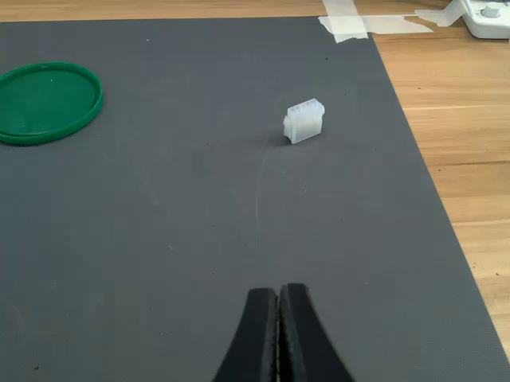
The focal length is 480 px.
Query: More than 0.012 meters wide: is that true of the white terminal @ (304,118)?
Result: Yes.
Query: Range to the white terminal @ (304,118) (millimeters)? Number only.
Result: 327
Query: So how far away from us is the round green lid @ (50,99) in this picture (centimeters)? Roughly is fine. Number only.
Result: 36
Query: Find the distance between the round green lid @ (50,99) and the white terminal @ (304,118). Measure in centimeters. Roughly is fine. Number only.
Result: 19
